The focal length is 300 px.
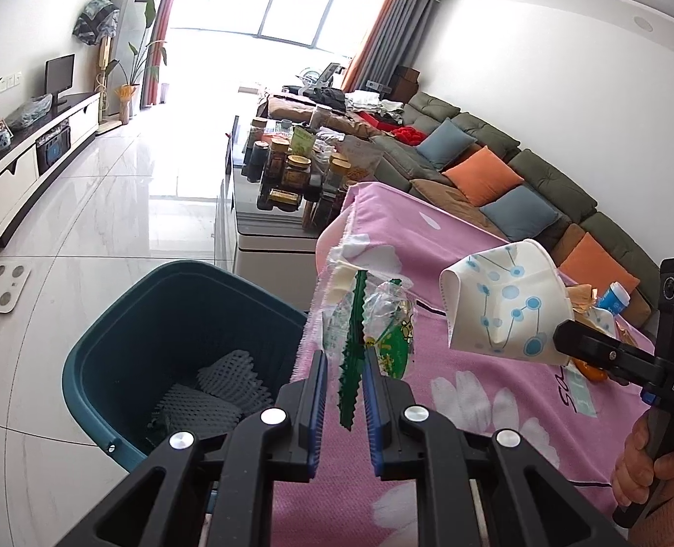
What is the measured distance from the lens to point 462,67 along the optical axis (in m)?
2.357

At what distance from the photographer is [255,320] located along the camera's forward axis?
0.993 ft

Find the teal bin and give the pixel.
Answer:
(109, 357)

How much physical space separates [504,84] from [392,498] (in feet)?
9.575

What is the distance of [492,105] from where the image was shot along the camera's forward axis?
82.40 inches

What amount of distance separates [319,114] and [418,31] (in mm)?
2593

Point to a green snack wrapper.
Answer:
[378, 332]

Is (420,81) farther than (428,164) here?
Yes

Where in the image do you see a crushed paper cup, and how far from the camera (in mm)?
(501,303), 181 mm

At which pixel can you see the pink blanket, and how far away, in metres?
(486, 406), 0.202 metres

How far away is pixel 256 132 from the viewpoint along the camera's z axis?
3.920 ft

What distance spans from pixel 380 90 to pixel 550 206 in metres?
2.461

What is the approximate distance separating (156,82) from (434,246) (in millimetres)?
3552

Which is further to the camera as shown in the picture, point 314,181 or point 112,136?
point 112,136

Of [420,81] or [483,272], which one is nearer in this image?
[483,272]

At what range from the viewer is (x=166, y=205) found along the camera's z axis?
141.6 centimetres

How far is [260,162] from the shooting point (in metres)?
1.114

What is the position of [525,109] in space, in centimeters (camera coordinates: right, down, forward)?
(150.0, -132.8, 179.6)

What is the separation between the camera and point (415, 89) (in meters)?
2.975

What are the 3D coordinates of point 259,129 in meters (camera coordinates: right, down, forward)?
(-0.344, -0.637, 1.188)

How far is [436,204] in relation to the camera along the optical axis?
1569 millimetres
